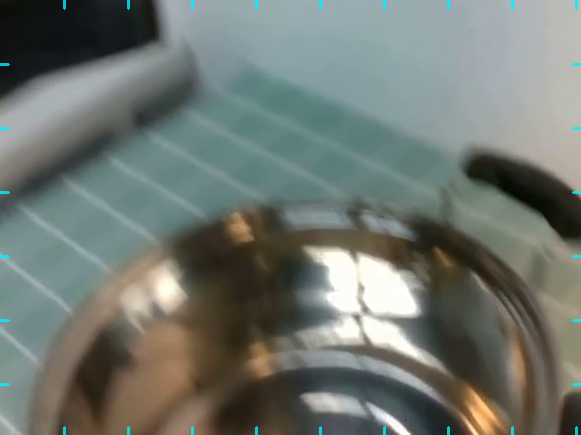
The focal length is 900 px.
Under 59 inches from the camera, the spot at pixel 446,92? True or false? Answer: True.
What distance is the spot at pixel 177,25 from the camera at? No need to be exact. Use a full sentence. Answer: In camera coordinates, the spot at pixel 177,25 has a depth of 35 inches.
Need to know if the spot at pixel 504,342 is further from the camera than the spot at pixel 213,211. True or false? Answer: False.
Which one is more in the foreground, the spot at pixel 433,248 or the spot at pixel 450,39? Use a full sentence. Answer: Of the spot at pixel 433,248 and the spot at pixel 450,39, nearest the camera position is the spot at pixel 433,248.
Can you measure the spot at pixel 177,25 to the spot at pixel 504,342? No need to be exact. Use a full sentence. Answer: The straight-line distance between the spot at pixel 177,25 and the spot at pixel 504,342 is 21 inches.
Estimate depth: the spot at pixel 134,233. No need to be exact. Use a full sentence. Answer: From where the picture was taken, the spot at pixel 134,233 is about 27 inches away.
